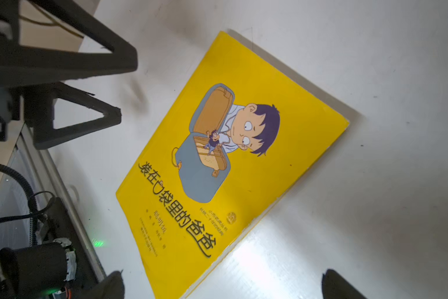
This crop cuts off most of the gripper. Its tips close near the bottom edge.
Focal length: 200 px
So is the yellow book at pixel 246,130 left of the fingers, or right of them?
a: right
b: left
a
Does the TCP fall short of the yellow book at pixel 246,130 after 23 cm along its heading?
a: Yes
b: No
b
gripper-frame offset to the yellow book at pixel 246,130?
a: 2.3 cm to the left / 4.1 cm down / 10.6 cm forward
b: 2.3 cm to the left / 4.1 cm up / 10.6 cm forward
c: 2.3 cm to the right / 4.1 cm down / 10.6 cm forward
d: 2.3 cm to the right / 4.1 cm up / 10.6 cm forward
d
